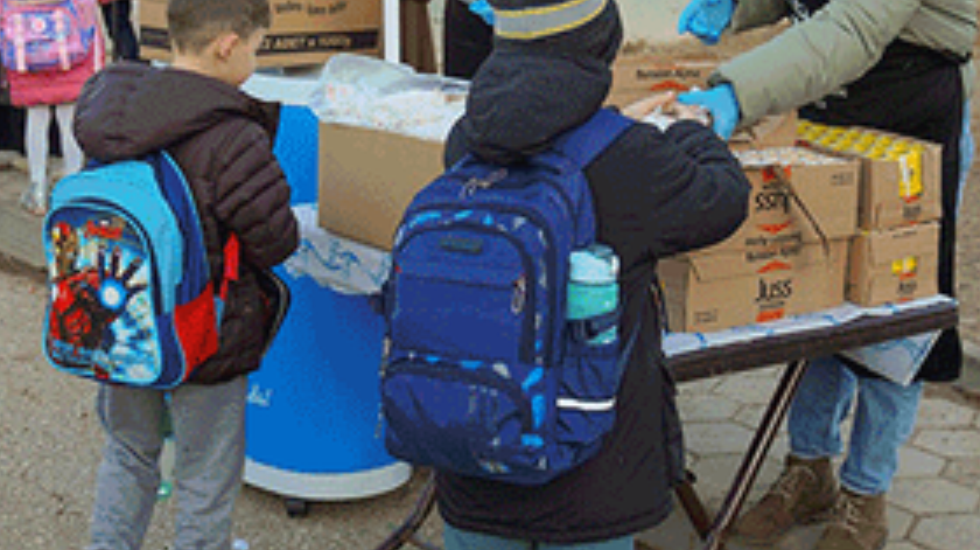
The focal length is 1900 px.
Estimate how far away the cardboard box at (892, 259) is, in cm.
394.5
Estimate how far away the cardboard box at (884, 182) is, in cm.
394.1
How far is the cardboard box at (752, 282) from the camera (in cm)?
373.2
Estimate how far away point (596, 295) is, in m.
2.93
